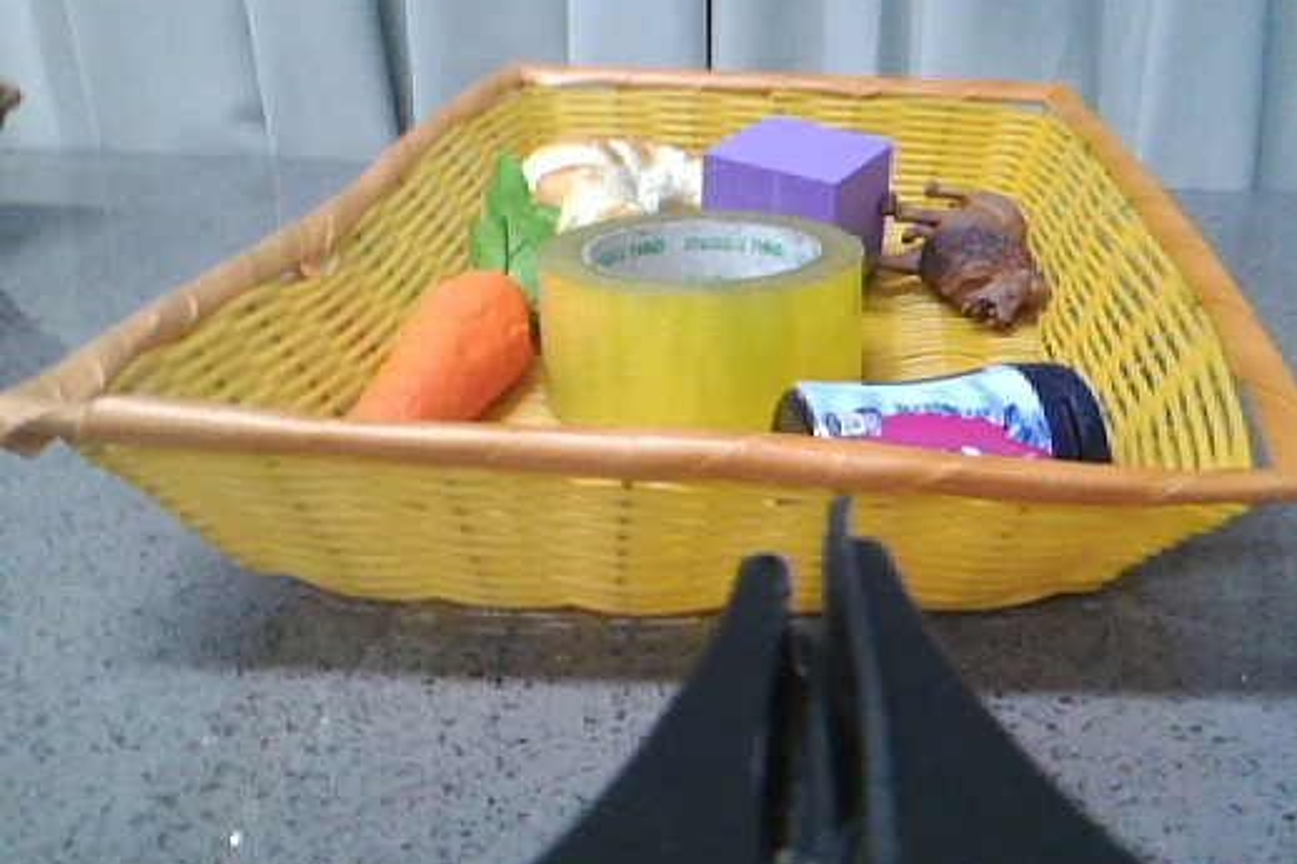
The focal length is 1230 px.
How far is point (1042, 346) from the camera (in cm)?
46.4
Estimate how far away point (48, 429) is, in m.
0.26
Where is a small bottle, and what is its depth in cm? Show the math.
Location: (1042, 409)
Edge pixels: (789, 390), (1101, 415)
Apparent size = √((1101 − 789)² + (415 − 390)²) = 313 px
True size ≈ 8.0 cm
Depth = focal length × true size ÷ apparent size = 1230 × 8.0 ÷ 313 = 31.4 cm
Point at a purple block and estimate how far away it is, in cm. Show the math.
Location: (782, 166)
Edge pixels: (708, 153), (882, 197)
Apparent size = √((882 − 708)² + (197 − 153)²) = 179 px
True size ≈ 7.5 cm
Depth = focal length × true size ÷ apparent size = 1230 × 7.5 ÷ 179 = 51.5 cm
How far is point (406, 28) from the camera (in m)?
0.77
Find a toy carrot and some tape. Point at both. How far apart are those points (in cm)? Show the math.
Toy carrot: pixel (464, 341), depth ≈ 38.8 cm
Tape: pixel (677, 316), depth ≈ 36.9 cm
Gap across the image ≈ 6.9 cm
Depth gap = 38.8 − 36.9 = 1.9 cm
Straight-line distance = √(gap across the image² + depth gap²) = √(6.9² + 1.9²) = 7.2 cm
